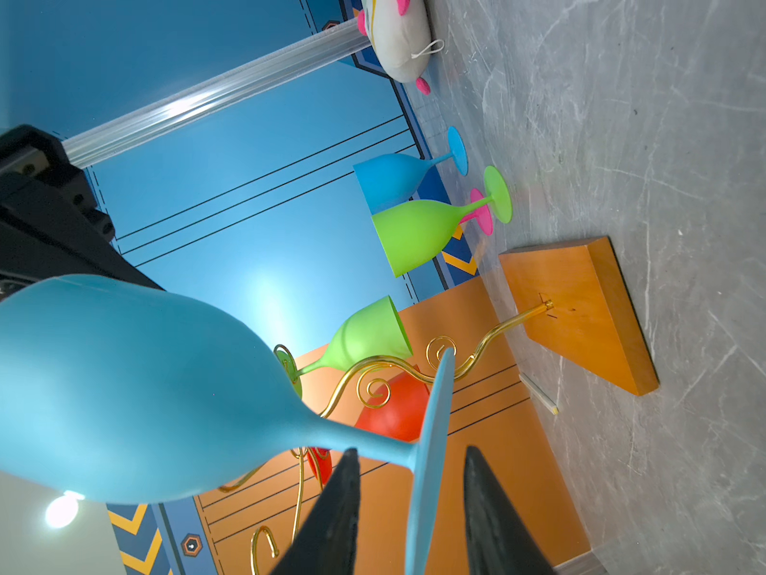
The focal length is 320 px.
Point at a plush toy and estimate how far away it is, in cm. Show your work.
Position in the image: (392, 22)
Edges: (377, 57), (429, 30)
Size in the image = √((429 - 377)² + (57 - 30)²) = 59 px
True size ≈ 7.4 cm
Depth = focal length × true size / size in the image = 320 × 7.4 / 59 = 40.1 cm
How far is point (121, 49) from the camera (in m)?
0.60
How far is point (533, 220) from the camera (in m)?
0.36
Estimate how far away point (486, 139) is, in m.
0.40
